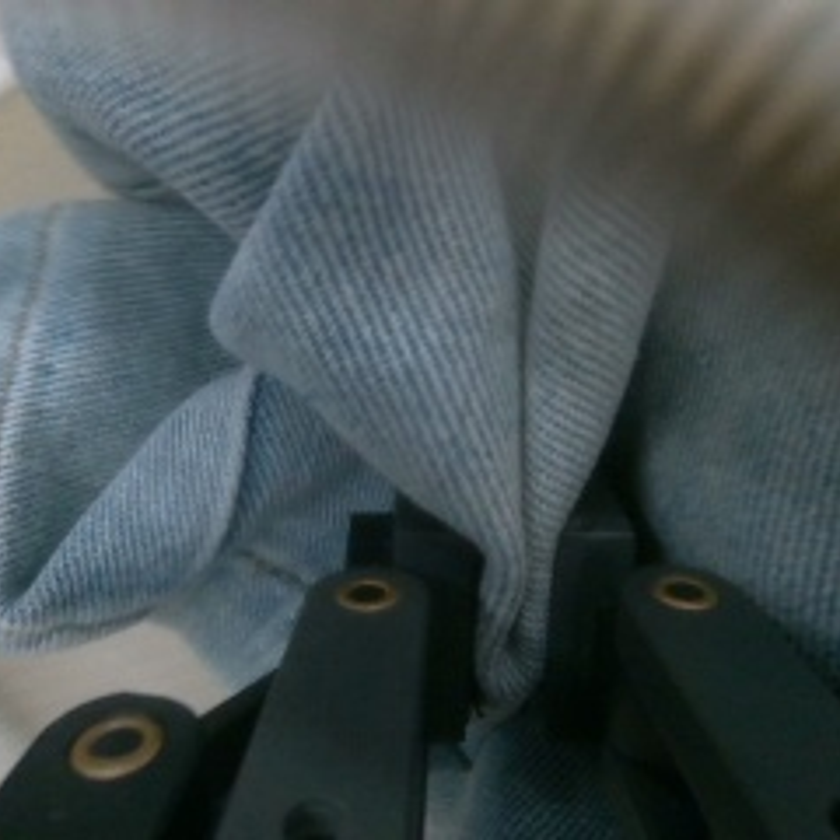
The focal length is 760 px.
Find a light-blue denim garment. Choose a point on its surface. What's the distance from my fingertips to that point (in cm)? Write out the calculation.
Where the fingertips would meet: at (468, 463), depth ~ 11.2 cm
Light-blue denim garment: at (344, 320), depth ~ 7.4 cm
Ahead = object depth - fingertip depth = 7.4 - 11.2 = -3.8 cm
Right of the fingertips ~ -1.5 cm
Down from the fingertips ~ -1.6 cm
Distance = sqrt(ahead**2 + right**2 + down**2) = sqrt((-3.8)**2 + (-1.5)**2 + (-1.6)**2) = 4.4 cm
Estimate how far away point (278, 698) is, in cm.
5.6
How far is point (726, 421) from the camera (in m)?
0.08
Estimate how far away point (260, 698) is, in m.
0.06
